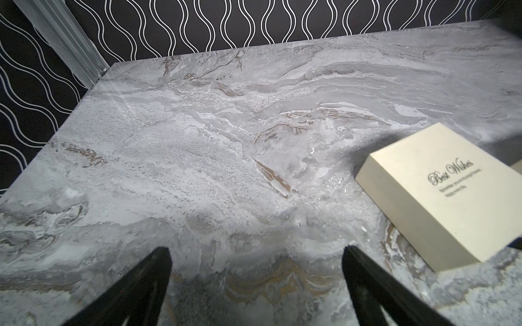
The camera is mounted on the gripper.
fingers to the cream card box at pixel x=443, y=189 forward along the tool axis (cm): 4.2
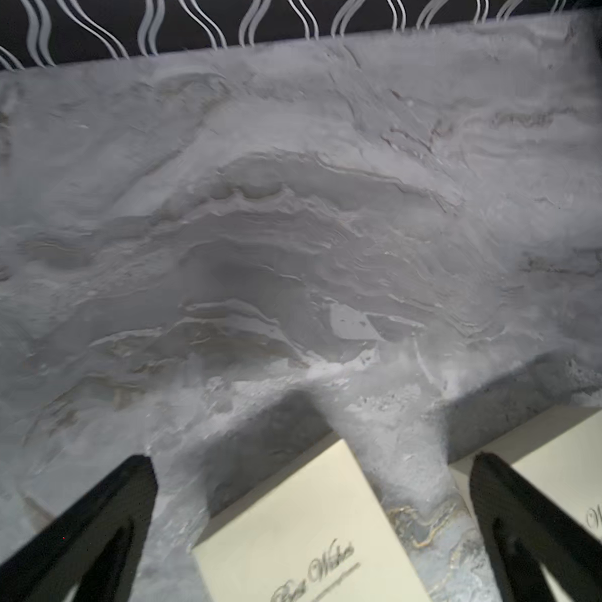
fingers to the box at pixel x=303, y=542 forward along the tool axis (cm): 2.4
